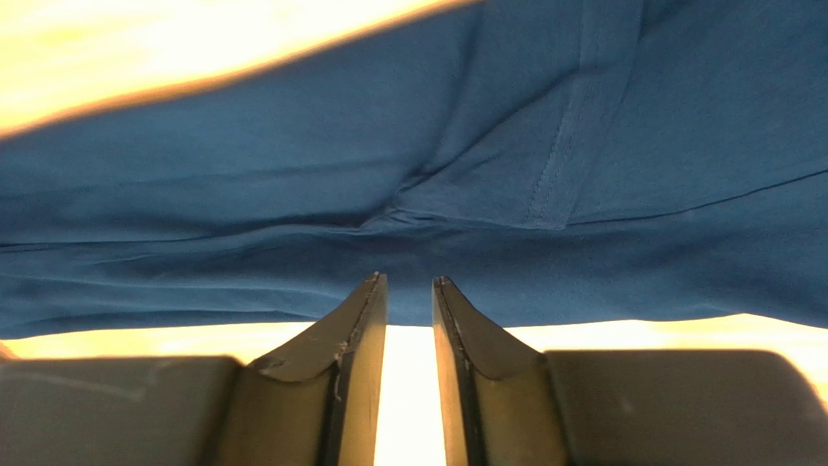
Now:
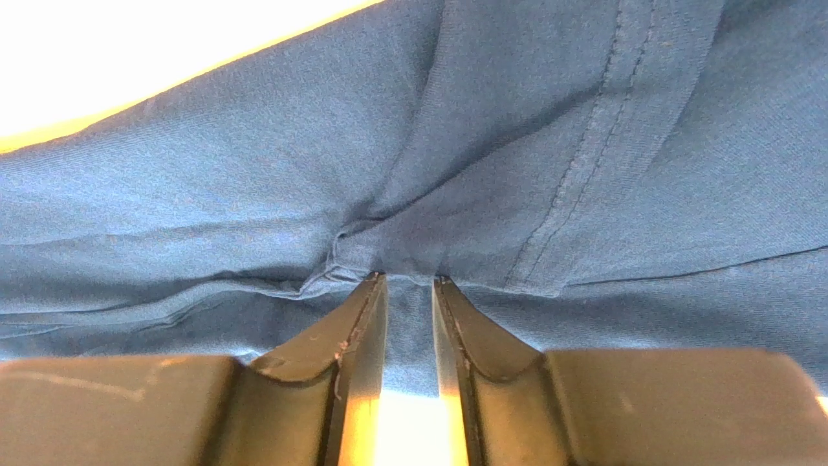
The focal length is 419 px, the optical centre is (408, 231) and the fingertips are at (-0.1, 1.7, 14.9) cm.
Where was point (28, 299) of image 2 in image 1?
[127, 229]
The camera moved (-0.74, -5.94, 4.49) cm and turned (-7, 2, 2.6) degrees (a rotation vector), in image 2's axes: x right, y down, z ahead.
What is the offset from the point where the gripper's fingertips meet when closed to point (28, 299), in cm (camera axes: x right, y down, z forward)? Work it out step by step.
Same point in image 1: (127, 229)
Lens distortion: small
Without the rotation = (127, 229) rotated by (7, -2, -2.6) degrees = (102, 190)
Parallax in y = 190 - 299 = -109 px
Pixels from centre = 190 - 231 = -41 px
Depth = (focal length × move down - pixels from centre × move ahead) / parallax = (419 × (-5.94) - (-41) × 4.49) / (-109) = (-2488.86 - (-184.09)) / (-109) = -2304.77 / (-109) = 21.1 cm
Right of the camera ≈ -19.4 cm
Down from the camera ≈ 3.5 cm
From the fingertips = (right, down, depth) - fingertips = (-19.4, 3.5, 21.1) - (-0.1, 1.7, 14.9) = (-19.3, 1.8, 6.2) cm
Between the fingers? no
